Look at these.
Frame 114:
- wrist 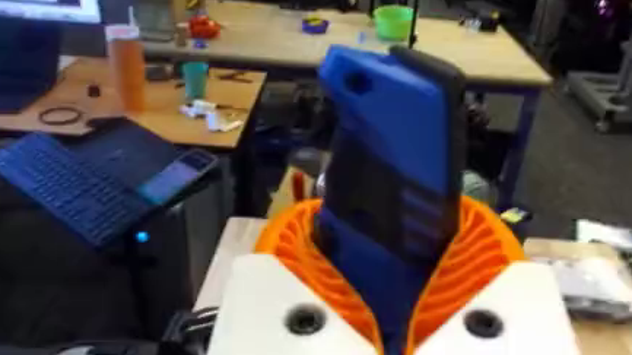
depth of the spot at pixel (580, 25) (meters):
4.5
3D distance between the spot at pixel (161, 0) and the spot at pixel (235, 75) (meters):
0.6
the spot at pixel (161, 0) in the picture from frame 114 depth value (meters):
2.4
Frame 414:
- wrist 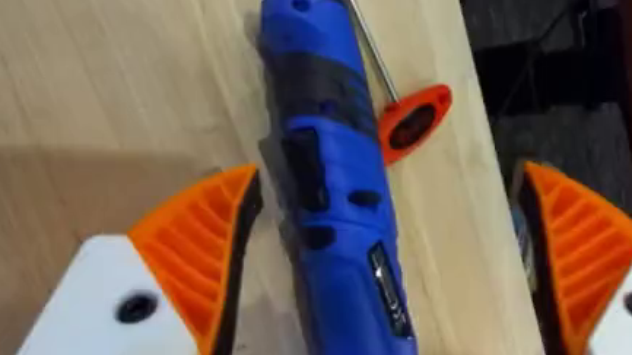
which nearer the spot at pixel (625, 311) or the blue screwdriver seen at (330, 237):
spot at pixel (625, 311)
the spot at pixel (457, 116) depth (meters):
0.3
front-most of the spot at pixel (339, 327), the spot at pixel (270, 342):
spot at pixel (339, 327)
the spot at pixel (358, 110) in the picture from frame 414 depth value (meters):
0.2
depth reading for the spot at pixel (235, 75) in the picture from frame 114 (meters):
2.1
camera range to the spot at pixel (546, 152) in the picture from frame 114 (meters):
3.3
